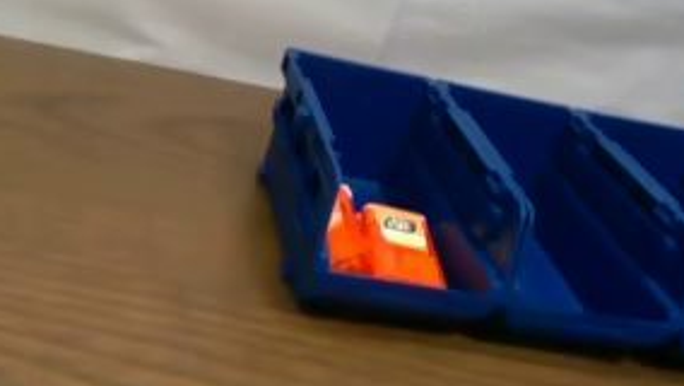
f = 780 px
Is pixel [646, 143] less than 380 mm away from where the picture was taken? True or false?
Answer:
false
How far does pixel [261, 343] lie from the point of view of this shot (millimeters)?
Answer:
375 mm
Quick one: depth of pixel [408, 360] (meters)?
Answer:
0.404 m
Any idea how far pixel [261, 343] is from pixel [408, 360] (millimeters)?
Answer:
76 mm
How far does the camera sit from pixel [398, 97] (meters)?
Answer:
0.503 m
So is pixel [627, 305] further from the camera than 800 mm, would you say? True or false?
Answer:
false
